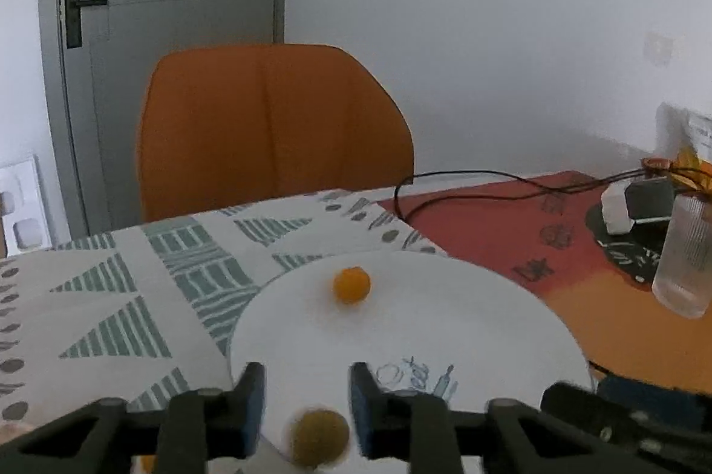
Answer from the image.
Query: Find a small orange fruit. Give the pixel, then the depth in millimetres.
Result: (352,285), 301 mm
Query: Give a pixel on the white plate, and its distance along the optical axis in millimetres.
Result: (466,323), 296 mm
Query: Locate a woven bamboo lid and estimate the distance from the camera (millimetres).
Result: There isn't a woven bamboo lid in this view.
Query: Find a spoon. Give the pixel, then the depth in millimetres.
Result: The camera can't see the spoon from here.
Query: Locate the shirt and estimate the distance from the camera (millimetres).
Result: The camera can't see the shirt from here.
